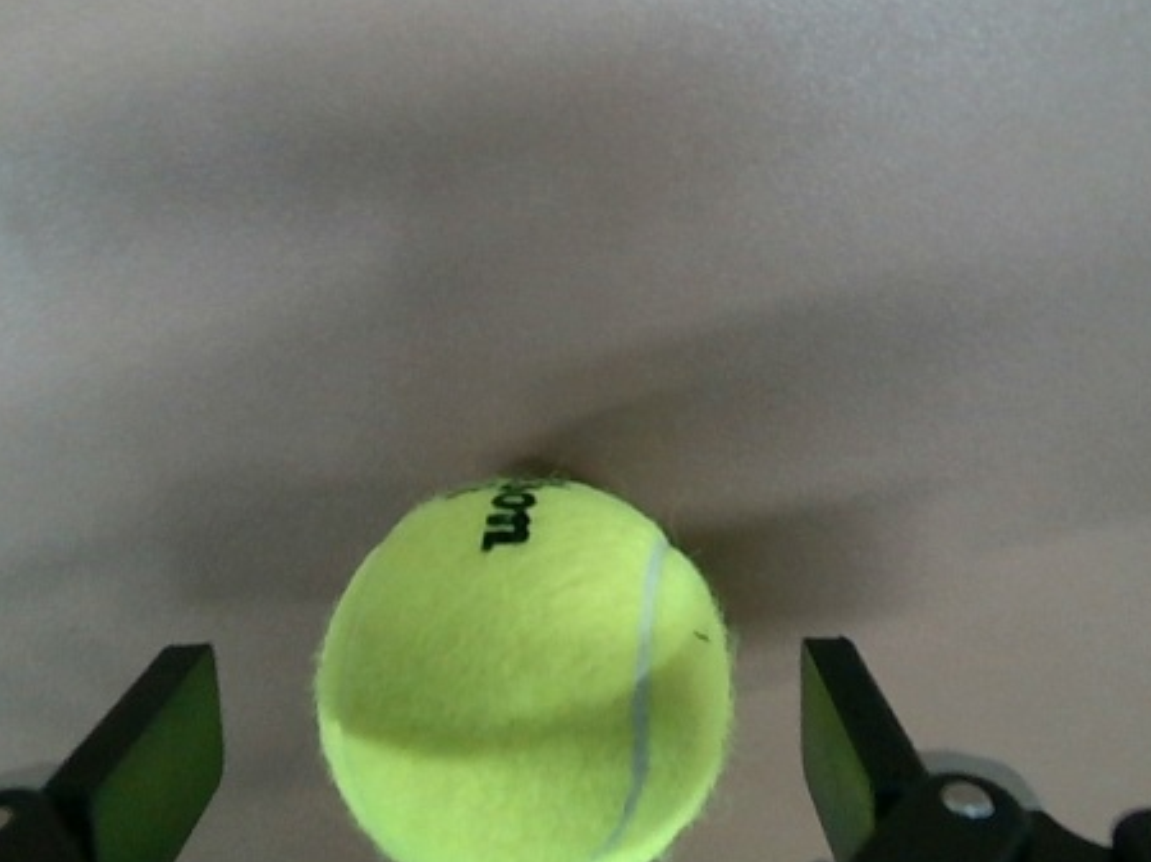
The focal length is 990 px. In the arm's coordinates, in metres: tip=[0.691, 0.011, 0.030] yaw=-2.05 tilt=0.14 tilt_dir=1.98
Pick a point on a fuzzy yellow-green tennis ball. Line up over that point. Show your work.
Fuzzy yellow-green tennis ball: pixel (525, 689)
Spot straight below the gripper: (511, 661)
Error right in the picture ~ 0.005 m
Error up in the picture ~ 0.007 m (measured in the arm's xy plane; from this camera angle, the point appears below the landing spot)
Picture right, in the arm's axes = (cos(yaw), sin(yaw)) = (cos(-2.05), sin(-2.05)) = (-0.461, -0.887)
Picture up, in the arm's axes = (-sin(yaw), cos(yaw)) = (0.887, -0.461)
Move = error right * picture right + error up * picture up = 0.005 * (-0.461, -0.887) + 0.007 * (0.887, -0.461) = (0.004, -0.008) m
Target = tip + move = (0.691, 0.011) + (0.004, -0.008) = (0.695, 0.003) m
Length of the move = sqrt(0.004**2 + (-0.008)**2) = 0.009 m
Lined up already (within 0.02 m)? 0.009 < 0.02, so yes
